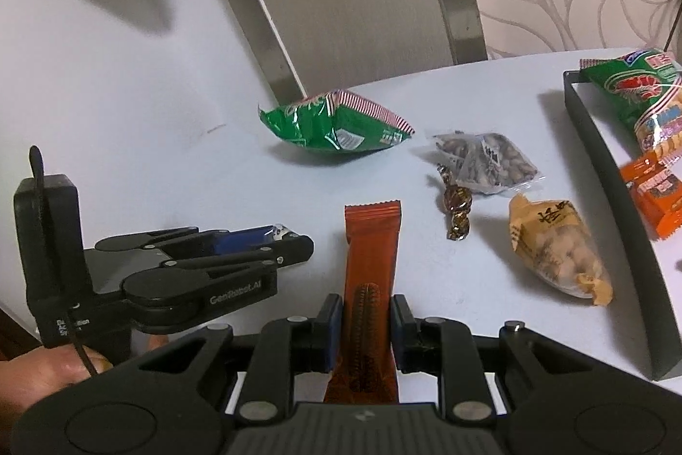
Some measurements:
Query: Choose farther or closer: relative to the camera, which way must the green snack bag near 338,121 move to reach the small orange packet near 661,197?
(A) closer
(B) farther
Result: A
Query: Which horizontal direction does the small orange packet near 661,197 take toward the green snack bag near 338,121 in this image, right or left?
(A) left
(B) right
Result: A
Query: In the image, should the tan packet near 551,239 move up or down to reach the green-and-red snack bag near 667,115?
(A) up
(B) down
Result: A
Query: The tan packet near 551,239 stays put; to reach it, must the green snack bag near 338,121 move farther from the camera or closer to it?
(A) farther
(B) closer
Result: B
Query: Considering the gripper fingers open to 3 cm, is the green snack bag near 338,121 narrow enough to fit between them?
(A) Yes
(B) No
Result: B
Query: To land on the green snack bag near 338,121, should the tan packet near 551,239 move up or down on screen?
(A) up
(B) down
Result: A
